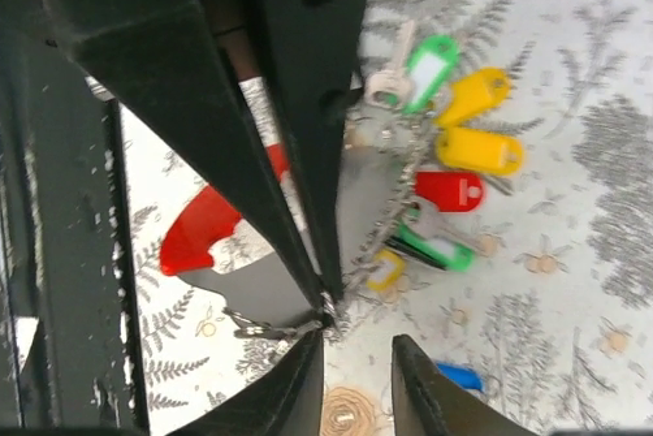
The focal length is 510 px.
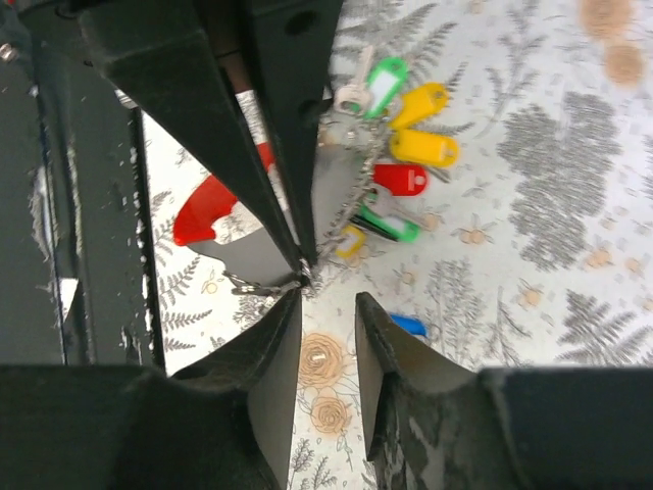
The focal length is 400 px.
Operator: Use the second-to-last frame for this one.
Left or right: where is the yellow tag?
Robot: right
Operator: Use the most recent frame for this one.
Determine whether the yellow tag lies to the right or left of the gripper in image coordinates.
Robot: right
